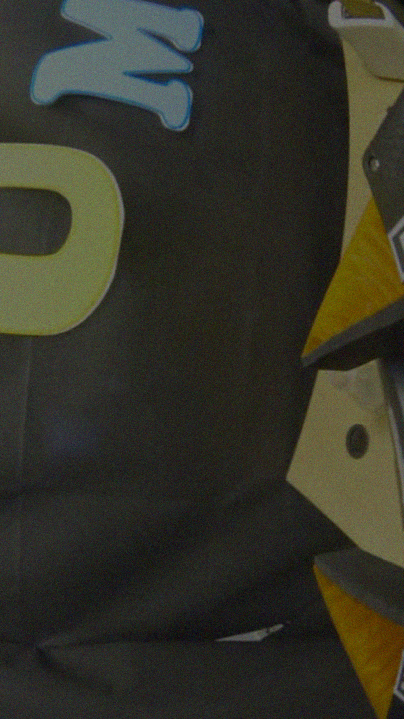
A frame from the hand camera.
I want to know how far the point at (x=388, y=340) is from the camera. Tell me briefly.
It's roughly 4.5 inches from the lens.

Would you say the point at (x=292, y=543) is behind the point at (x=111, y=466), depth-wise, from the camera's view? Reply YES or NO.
YES

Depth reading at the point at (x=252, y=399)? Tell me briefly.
The point at (x=252, y=399) sits about 26.1 inches away.

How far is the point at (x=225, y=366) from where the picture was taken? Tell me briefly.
I'd say 24.8 inches.

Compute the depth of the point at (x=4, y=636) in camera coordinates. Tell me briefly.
18.1 inches.

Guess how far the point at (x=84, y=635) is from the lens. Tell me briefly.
20.5 inches from the camera.

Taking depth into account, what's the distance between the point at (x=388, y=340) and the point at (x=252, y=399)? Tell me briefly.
About 21.8 inches, straight-line.

